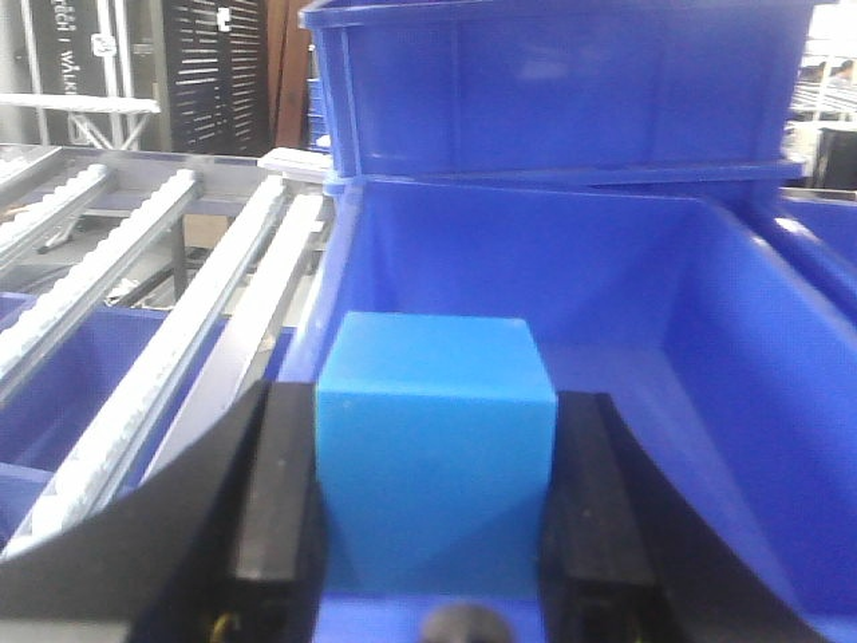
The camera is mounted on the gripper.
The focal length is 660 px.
the blue block est. width = 3.4 centimetres.
the blue block depth estimate = 9.8 centimetres.
Euclidean the blue block–the blue bin = 57.0 centimetres.
